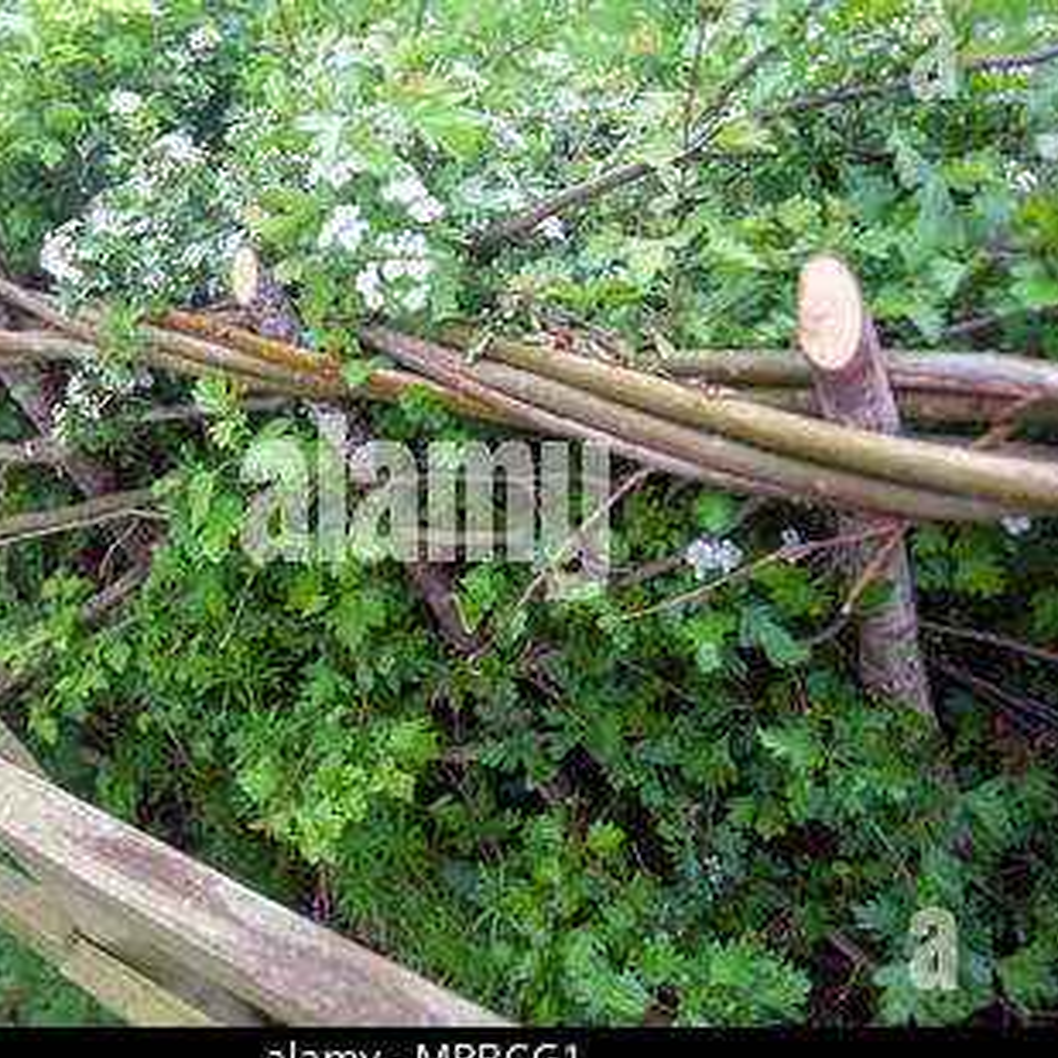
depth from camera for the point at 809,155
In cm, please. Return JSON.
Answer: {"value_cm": 102.0}
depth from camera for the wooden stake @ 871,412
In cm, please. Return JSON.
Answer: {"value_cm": 82.8}
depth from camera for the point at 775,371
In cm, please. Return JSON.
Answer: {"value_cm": 87.7}
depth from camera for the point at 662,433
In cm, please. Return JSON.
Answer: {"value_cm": 91.7}
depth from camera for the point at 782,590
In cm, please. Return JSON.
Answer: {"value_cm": 98.5}
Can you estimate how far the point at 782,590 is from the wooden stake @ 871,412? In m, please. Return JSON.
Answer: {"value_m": 0.211}
